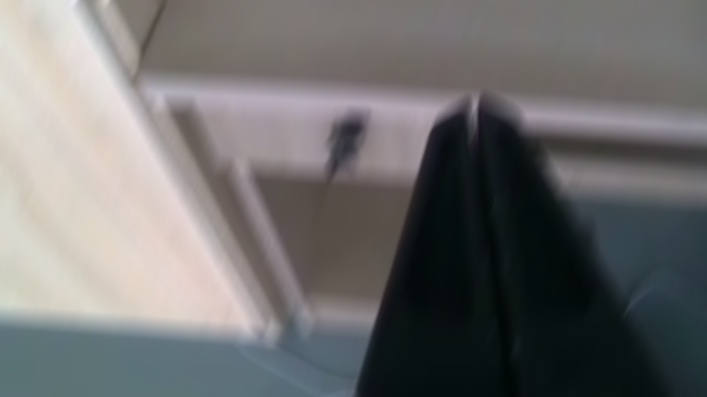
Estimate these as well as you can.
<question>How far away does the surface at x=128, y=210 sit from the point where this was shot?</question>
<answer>The surface at x=128, y=210 has a depth from the camera of 74.7 cm.</answer>
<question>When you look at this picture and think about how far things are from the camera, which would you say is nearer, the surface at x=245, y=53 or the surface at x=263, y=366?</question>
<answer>In this photo, of the surface at x=245, y=53 and the surface at x=263, y=366, the one closer to the camera is the surface at x=245, y=53.</answer>
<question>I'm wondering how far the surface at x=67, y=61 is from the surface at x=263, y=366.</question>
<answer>Taking depth into account, the surface at x=263, y=366 and the surface at x=67, y=61 are 76.9 cm apart.</answer>
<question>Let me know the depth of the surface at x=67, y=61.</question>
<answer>The depth of the surface at x=67, y=61 is 52.9 cm.</answer>
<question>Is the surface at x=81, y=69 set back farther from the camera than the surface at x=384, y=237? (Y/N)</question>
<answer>N.</answer>
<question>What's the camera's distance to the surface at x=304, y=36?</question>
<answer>The surface at x=304, y=36 sits 54.4 cm from the camera.</answer>
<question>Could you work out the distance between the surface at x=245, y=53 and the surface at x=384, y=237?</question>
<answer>A string stretched from the surface at x=245, y=53 to the surface at x=384, y=237 would measure 64.5 cm.</answer>
